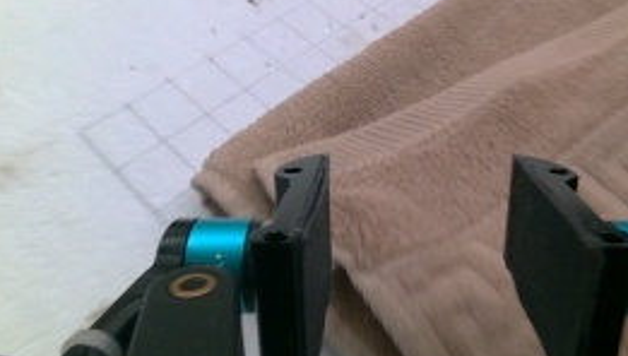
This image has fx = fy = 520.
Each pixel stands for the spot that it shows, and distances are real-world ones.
The segment joining the spot at pixel 328,85 and the spot at pixel 393,135 has a length of 34 millimeters.
The segment joining the spot at pixel 472,186 and the spot at pixel 32,15 has a length of 198 millimeters.
The segment joining the spot at pixel 386,208 and the spot at pixel 147,126 has a length of 95 millimeters.
The camera is separated from the spot at pixel 328,85 by 207 millimeters.
The spot at pixel 147,126 appears at a camera distance of 202 millimeters.
In this image, the depth of the spot at pixel 393,135 is roughly 194 millimeters.
